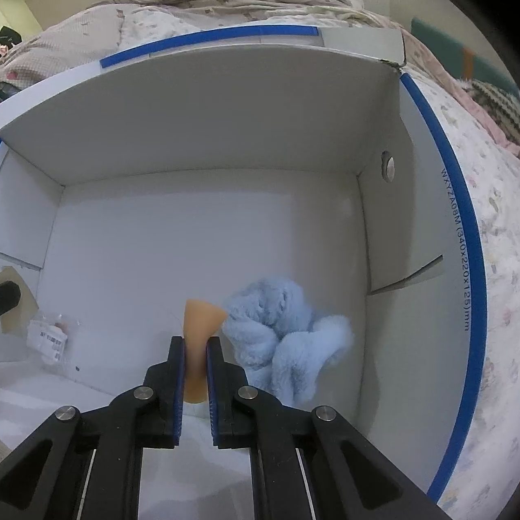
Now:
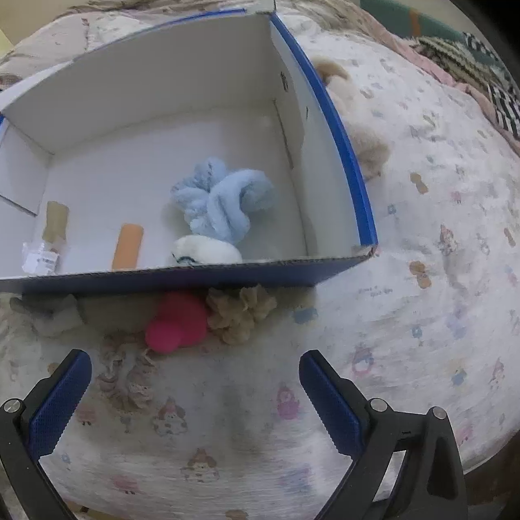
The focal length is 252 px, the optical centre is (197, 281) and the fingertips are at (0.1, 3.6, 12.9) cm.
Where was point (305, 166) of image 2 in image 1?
[394, 313]
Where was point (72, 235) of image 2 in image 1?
[85, 313]
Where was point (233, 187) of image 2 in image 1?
[315, 361]
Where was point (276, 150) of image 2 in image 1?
[354, 257]
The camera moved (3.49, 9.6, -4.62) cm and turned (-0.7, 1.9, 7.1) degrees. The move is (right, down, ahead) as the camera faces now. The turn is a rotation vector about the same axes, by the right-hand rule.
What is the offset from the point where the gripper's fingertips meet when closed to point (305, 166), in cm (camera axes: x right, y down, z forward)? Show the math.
Same point in image 1: (394, 313)
Lens distortion: too large to triangulate
Depth ≈ 16.9 cm
Right of the camera ≈ 8.5 cm
Down from the camera ≈ -9.0 cm
From the fingertips = (right, down, depth) - fingertips = (8.5, -9.0, 16.9) - (0.1, 3.6, 12.9) = (8.4, -12.6, 4.0) cm
Between the fingers? no
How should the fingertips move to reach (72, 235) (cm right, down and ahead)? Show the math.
Same point in image 1: (85, 313)
Lens distortion: too large to triangulate
Depth ≈ 26.2 cm
Right of the camera ≈ -14.3 cm
Down from the camera ≈ -5.3 cm
From the fingertips = (right, down, depth) - fingertips = (-14.3, -5.3, 26.2) - (0.1, 3.6, 12.9) = (-14.4, -8.9, 13.3) cm
Between the fingers? no
